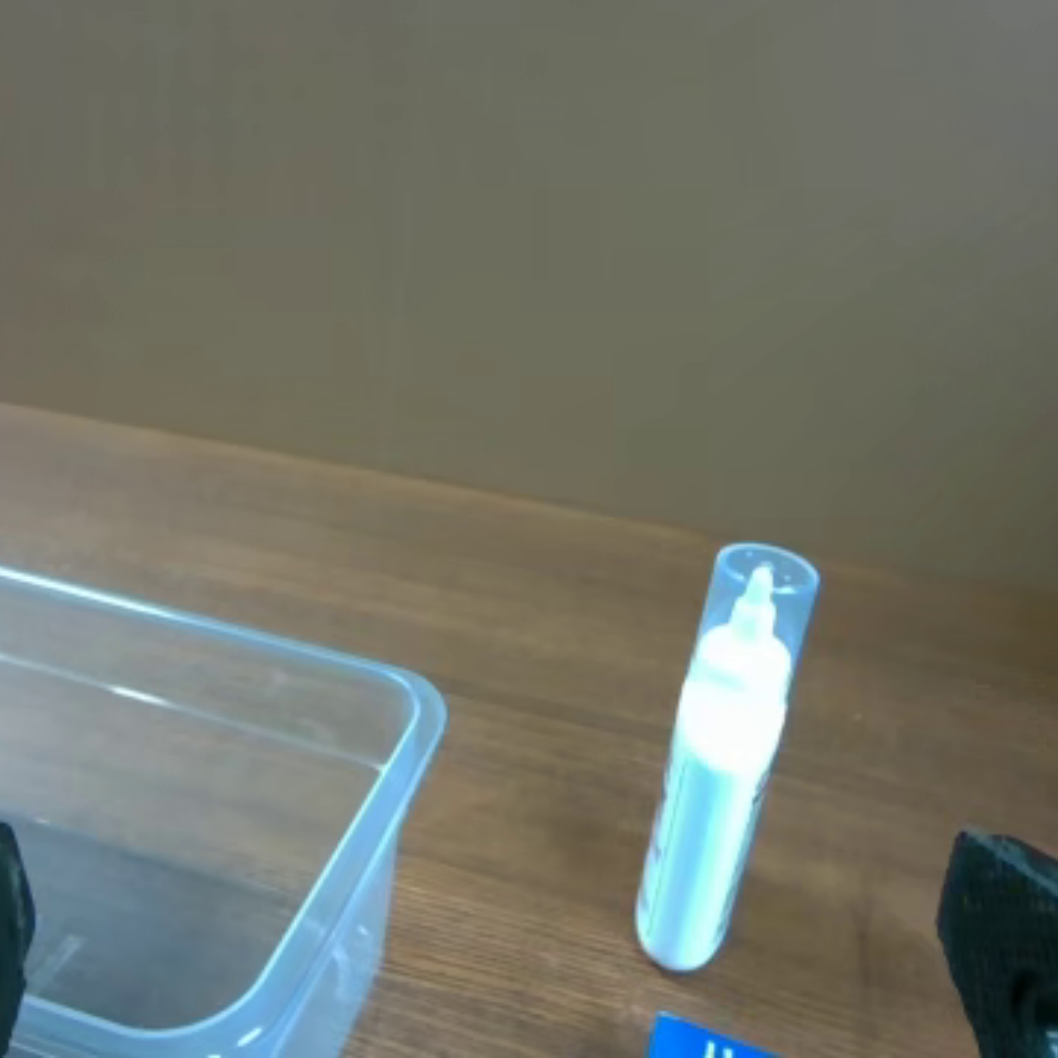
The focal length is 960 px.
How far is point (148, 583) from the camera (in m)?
0.489
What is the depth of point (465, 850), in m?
0.346
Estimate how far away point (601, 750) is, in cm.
40.8
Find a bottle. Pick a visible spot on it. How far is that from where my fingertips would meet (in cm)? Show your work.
Where the fingertips would meet: pixel (509, 876), depth ≈ 9.5 cm
Bottle: pixel (759, 606), depth ≈ 26.9 cm
Ahead = object depth − fingertip depth = 26.9 − 9.5 = 17.4 cm
Right of the fingertips ≈ 7.0 cm
Down from the fingertips ≈ -1.2 cm
Total distance = √(ahead² + right² + down²) = √(17.4² + 7.0² + (-1.2)²) = 18.8 cm
